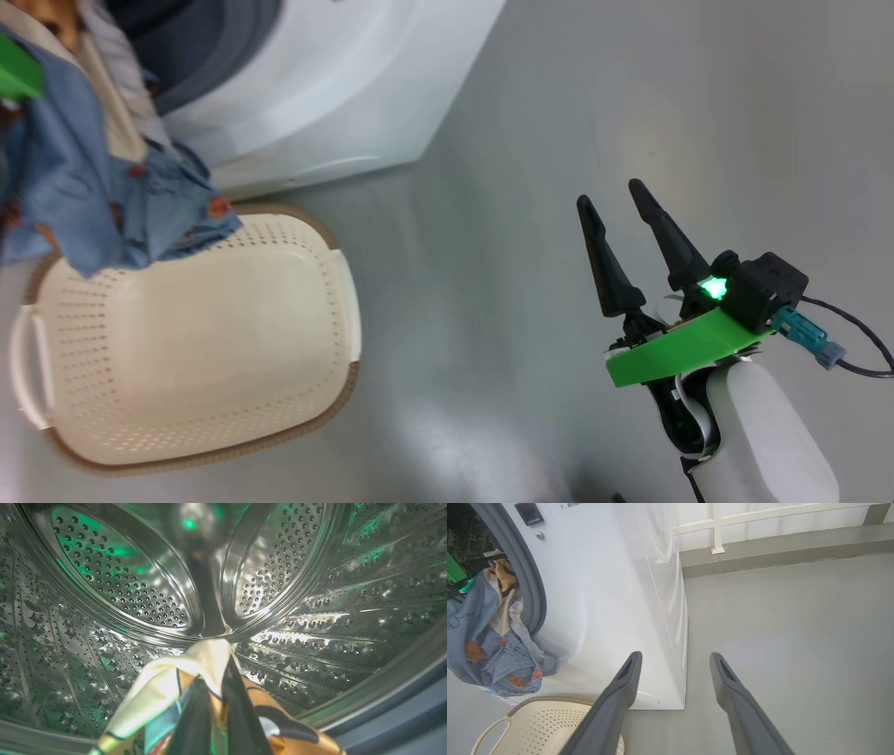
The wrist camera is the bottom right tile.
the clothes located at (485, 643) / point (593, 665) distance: 15.3 cm
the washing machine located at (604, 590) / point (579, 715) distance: 32.4 cm
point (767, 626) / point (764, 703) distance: 27.2 cm
